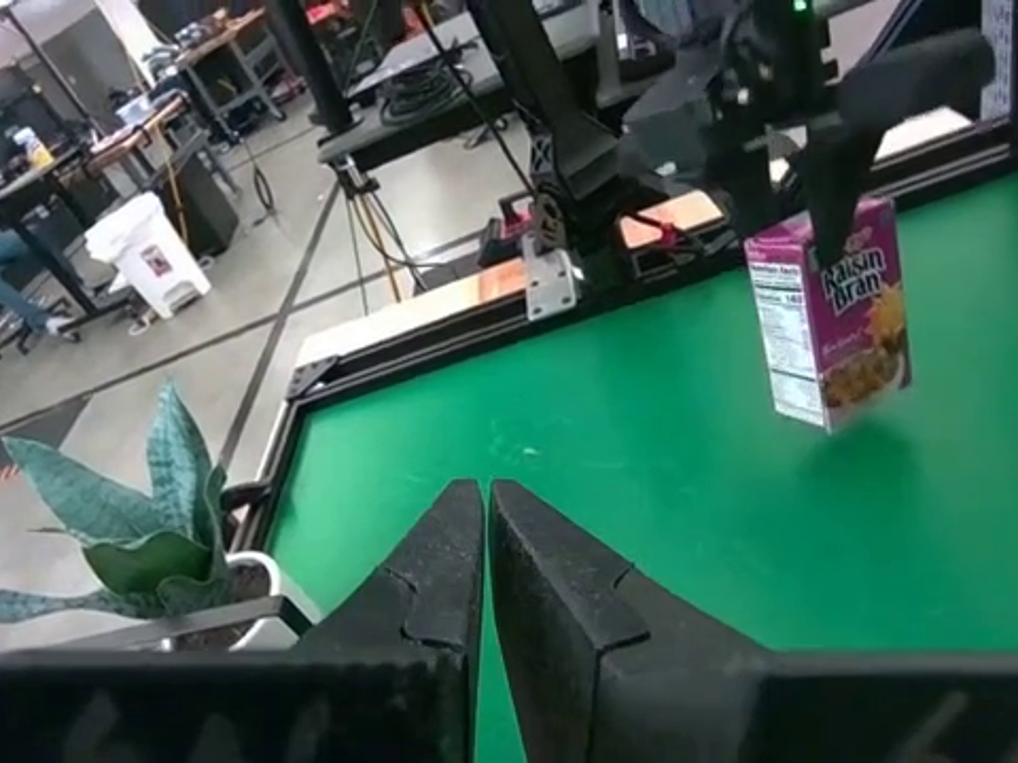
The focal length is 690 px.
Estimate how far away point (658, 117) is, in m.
0.367
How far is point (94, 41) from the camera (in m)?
4.678
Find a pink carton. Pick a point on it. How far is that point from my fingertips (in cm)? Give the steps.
Where the fingertips would meet: pixel (485, 508), depth ≈ 11.0 cm
Pink carton: pixel (832, 310), depth ≈ 39.9 cm
Forward = object depth - fingertip depth = 39.9 - 11.0 = 28.9 cm
Right of the fingertips ≈ 23.0 cm
Down from the fingertips ≈ -6.5 cm
Total distance = sqrt(forward^2 + right^2 + down^2) = sqrt(28.9^2 + 23.0^2 + (-6.5)^2) = 37.5 cm
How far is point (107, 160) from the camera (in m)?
4.040
